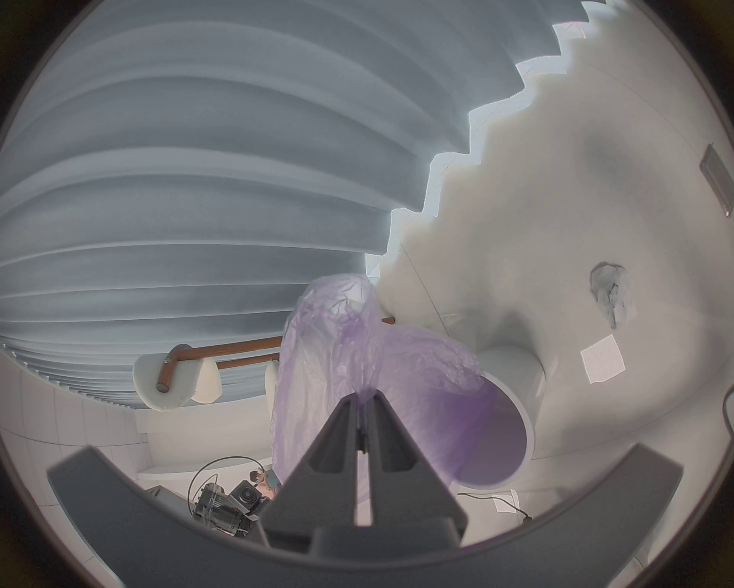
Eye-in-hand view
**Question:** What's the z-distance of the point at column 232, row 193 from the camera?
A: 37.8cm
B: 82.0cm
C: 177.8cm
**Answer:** A

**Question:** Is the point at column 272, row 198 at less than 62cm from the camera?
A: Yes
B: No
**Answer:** A

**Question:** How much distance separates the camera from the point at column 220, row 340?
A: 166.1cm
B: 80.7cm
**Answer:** B

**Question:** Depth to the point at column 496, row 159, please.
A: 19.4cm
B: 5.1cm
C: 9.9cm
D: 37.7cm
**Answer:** D

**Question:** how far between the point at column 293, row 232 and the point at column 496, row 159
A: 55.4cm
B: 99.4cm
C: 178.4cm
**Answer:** A

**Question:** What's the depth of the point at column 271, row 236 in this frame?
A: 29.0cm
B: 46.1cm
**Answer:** B

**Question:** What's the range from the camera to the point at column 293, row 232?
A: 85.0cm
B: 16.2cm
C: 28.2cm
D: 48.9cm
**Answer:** D

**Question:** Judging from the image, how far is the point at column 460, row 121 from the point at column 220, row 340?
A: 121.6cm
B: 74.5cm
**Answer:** A

